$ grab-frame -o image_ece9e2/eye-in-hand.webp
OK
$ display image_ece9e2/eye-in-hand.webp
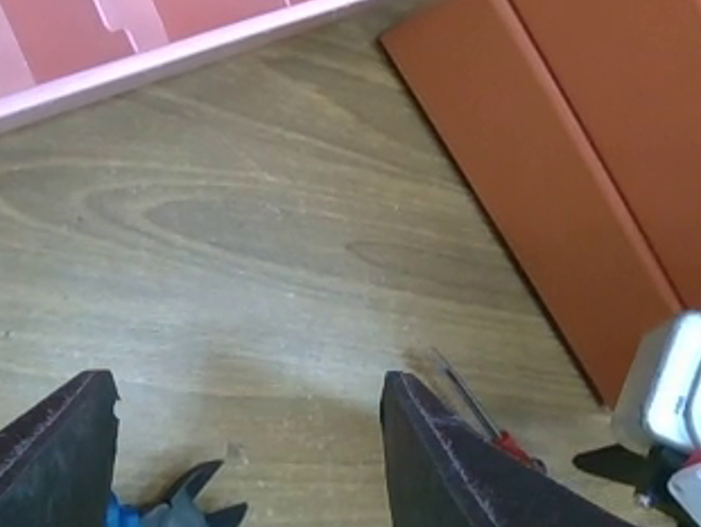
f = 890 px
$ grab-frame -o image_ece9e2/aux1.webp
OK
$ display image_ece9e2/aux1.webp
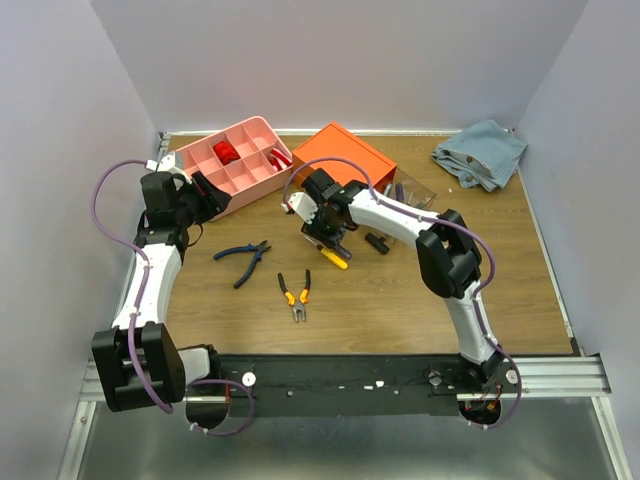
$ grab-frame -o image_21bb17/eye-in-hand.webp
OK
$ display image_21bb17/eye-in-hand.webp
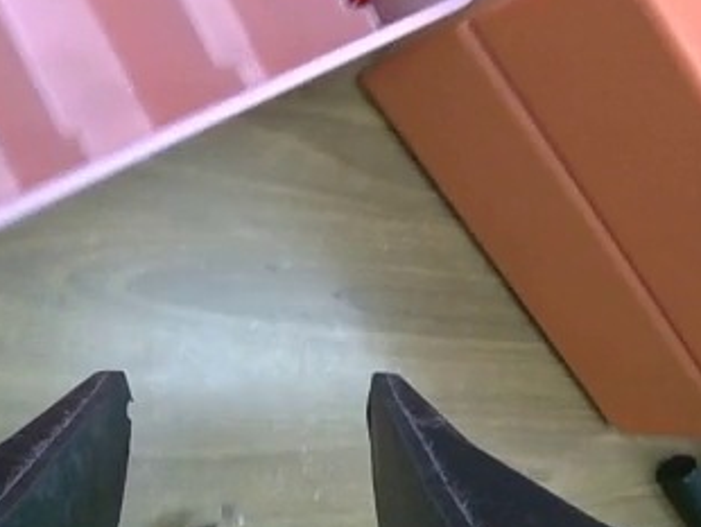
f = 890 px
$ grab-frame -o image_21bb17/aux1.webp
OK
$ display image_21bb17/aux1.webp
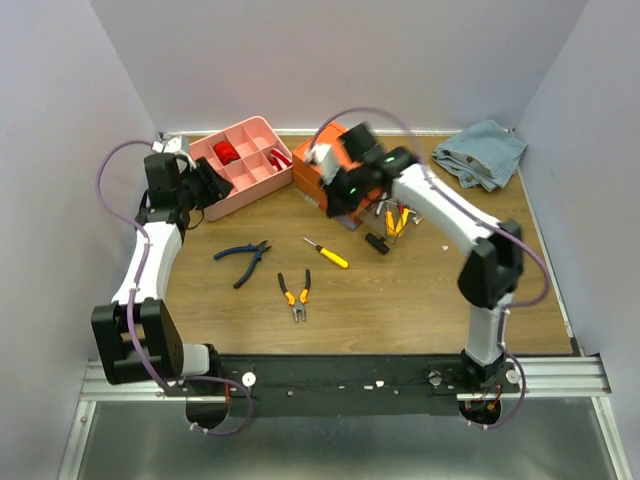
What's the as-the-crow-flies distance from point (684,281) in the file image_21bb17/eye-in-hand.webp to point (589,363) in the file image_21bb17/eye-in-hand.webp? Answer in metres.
Around 0.088m.
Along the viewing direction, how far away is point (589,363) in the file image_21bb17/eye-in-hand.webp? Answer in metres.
It's 0.442m away.
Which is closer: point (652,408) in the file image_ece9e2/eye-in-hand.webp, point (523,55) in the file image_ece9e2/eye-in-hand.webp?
That's point (652,408) in the file image_ece9e2/eye-in-hand.webp.
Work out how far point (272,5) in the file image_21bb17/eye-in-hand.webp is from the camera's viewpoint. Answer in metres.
Somewhere near 0.353m.
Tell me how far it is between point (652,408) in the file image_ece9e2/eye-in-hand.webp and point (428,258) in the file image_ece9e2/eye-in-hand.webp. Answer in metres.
They're about 0.175m apart.
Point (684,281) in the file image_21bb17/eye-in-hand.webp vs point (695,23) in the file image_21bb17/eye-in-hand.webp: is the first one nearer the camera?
No.
